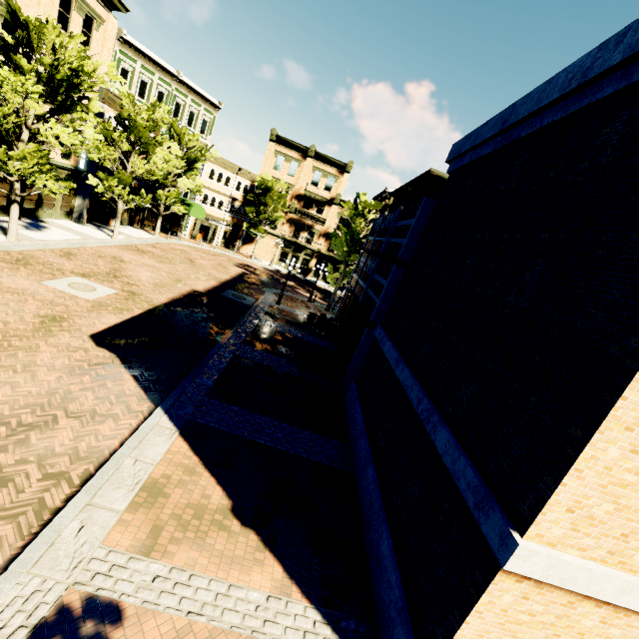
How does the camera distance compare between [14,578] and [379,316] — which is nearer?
[14,578]

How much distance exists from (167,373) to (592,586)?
1092 centimetres

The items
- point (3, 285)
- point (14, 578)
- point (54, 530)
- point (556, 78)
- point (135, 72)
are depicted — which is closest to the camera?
point (14, 578)

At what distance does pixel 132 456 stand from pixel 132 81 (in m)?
31.9

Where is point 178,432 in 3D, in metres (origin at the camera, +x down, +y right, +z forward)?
(2.91, -3.63, 8.20)

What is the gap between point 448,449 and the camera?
5570mm

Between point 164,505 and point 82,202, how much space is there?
2616 centimetres

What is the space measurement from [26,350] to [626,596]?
44.2 feet

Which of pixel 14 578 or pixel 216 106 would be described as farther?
pixel 216 106

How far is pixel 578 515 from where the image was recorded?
371 centimetres

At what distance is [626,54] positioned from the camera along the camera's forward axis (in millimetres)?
4652

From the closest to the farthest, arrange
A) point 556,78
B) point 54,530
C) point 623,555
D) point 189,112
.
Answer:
point 623,555
point 54,530
point 556,78
point 189,112

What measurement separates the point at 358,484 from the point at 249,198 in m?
35.1

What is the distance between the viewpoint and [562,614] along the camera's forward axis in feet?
13.5

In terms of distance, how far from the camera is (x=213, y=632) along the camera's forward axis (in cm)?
477

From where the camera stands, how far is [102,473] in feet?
21.0

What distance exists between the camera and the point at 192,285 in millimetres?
21094

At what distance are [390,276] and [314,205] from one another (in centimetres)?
2993

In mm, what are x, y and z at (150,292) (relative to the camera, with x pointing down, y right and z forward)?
(-1469, -9054, 17094)

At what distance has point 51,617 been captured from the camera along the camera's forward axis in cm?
429

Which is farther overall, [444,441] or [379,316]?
[379,316]

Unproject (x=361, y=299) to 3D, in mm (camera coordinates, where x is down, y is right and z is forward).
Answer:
(-1114, 2310, 17391)

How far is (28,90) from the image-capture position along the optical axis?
41.1 ft
